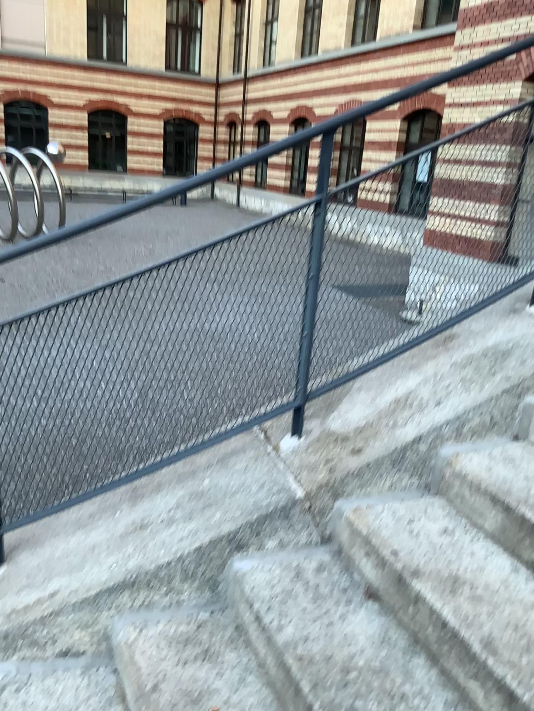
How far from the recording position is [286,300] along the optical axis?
5.99 feet

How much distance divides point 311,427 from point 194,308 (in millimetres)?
597

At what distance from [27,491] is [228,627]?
747 mm

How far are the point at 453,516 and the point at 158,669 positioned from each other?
0.90 meters

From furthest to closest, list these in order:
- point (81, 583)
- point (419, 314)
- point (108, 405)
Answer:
point (419, 314)
point (108, 405)
point (81, 583)

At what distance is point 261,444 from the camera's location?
2.03m

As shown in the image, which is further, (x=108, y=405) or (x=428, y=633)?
(x=108, y=405)

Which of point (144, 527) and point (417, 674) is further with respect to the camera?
point (144, 527)

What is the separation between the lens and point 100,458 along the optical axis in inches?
72.9

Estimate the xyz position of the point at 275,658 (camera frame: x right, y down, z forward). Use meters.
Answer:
(0.02, 0.76, 1.45)

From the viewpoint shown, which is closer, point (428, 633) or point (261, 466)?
point (428, 633)

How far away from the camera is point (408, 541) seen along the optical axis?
1.61 meters

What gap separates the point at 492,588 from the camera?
145 cm

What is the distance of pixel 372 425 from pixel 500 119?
1.06 m

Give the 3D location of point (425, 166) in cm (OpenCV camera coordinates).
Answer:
(49, -56, 183)

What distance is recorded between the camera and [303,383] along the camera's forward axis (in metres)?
1.96

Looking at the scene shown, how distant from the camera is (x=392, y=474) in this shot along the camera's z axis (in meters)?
1.80

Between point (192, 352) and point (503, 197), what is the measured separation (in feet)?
3.87

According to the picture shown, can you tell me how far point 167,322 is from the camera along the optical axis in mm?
1746

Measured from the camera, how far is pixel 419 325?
2.05m

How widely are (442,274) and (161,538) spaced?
1.24m

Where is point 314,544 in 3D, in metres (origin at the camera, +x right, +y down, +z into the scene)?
(0.14, 0.58, 1.73)

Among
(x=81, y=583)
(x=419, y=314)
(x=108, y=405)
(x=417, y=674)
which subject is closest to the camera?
(x=417, y=674)
